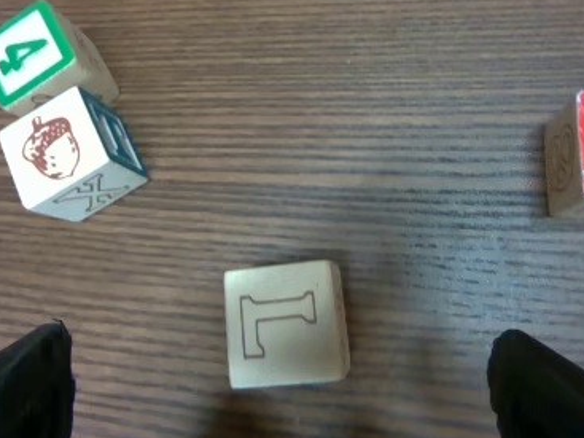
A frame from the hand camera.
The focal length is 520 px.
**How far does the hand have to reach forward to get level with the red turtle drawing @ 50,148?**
0.076 m.

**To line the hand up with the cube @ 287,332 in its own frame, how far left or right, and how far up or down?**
Left: 0.002 m; down: 0.024 m.

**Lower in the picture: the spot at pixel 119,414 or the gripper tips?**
The spot at pixel 119,414.

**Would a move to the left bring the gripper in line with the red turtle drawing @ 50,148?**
Yep.

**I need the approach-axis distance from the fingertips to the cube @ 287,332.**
0.032 m.

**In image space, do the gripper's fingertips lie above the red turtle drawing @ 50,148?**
Nope.

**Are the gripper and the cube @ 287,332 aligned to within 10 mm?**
Nope.

